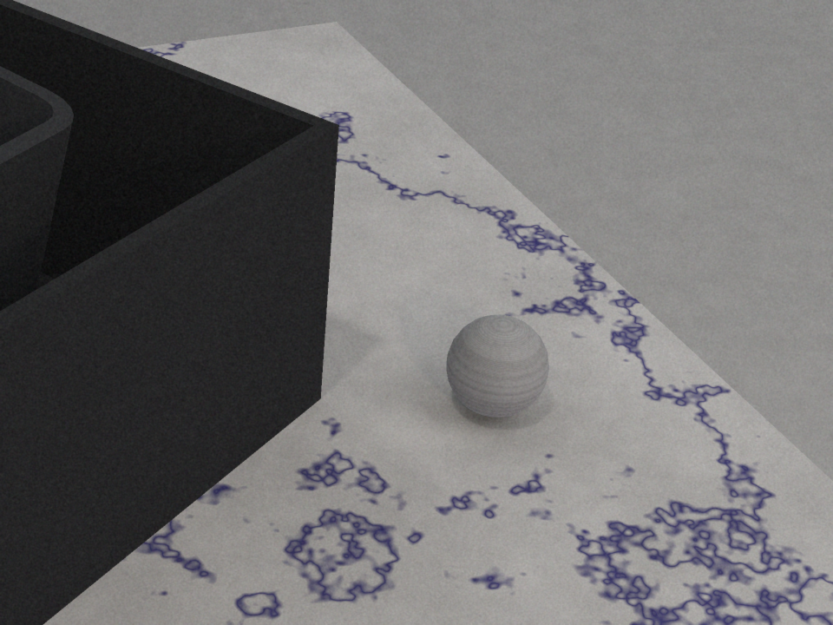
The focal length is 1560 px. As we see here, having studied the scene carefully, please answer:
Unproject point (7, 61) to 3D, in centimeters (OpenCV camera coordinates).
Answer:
(-16.1, -9.9, 61.5)

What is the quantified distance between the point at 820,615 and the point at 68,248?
1.082 ft

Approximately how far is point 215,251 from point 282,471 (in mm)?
104

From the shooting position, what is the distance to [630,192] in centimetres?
242.3

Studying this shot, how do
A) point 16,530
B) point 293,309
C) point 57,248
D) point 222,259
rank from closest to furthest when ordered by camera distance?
1. point 16,530
2. point 222,259
3. point 293,309
4. point 57,248

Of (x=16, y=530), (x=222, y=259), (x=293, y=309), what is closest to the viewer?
(x=16, y=530)

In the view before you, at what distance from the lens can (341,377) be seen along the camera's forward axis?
62.4cm

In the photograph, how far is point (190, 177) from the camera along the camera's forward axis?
0.588 meters

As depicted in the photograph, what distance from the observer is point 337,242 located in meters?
0.709

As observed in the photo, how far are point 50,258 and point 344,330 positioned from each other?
12.7 centimetres

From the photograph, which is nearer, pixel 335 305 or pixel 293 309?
pixel 293 309

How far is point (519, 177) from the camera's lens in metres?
2.431

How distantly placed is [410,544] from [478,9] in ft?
8.239

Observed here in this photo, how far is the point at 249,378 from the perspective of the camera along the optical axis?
1.826ft

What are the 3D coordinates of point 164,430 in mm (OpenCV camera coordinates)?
(-84, 39, 520)

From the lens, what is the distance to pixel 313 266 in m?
0.567

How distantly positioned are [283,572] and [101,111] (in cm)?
19.4

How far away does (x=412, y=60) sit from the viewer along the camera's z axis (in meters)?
2.752

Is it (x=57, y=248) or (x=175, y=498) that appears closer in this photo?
(x=175, y=498)

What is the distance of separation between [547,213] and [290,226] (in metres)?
1.825

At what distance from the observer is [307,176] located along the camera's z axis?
53.9cm

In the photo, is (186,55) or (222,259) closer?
(222,259)

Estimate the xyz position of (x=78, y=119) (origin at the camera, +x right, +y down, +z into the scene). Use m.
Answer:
(-0.131, -0.075, 0.607)
